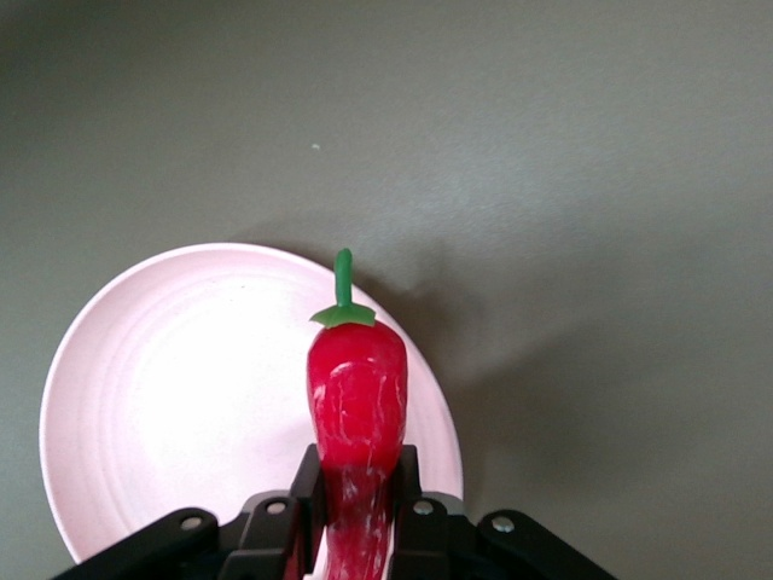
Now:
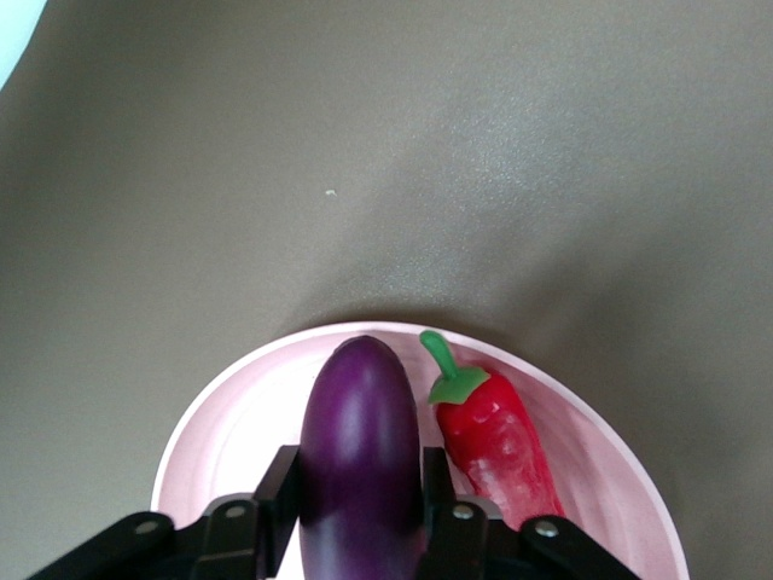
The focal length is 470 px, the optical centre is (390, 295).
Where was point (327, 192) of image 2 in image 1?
[314, 146]
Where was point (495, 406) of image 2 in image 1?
[373, 358]
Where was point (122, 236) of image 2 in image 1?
[128, 105]
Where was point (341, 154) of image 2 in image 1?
[337, 120]
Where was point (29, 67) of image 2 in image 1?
out of view
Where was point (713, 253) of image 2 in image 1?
[575, 314]
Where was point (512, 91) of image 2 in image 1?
[485, 131]
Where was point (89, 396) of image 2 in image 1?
[42, 229]
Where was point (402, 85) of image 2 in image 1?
[406, 88]
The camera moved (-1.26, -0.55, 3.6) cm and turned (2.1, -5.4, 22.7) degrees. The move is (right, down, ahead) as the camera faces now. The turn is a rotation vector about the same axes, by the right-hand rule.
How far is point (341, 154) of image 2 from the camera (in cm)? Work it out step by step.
In image 1: (337, 120)
Lens distortion: small
With the camera's turn undone = (337, 120) rotated by (-2.1, 5.4, -22.7) degrees = (322, 165)
Disparity in x = 322 - 341 = -19 px
Pixels from centre = 322 - 390 = -68 px
Depth = (focal length * move right - pixels from centre * move ahead) / disparity = (470 * (-1.26) - (-68) * 3.6) / (-19) = (-592.2 - (-244.8)) / (-19) = -347.4 / (-19) = 18.3 cm
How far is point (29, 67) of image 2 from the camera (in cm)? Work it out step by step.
In image 1: out of view, so can't triangulate
Depth: about 20.4 cm
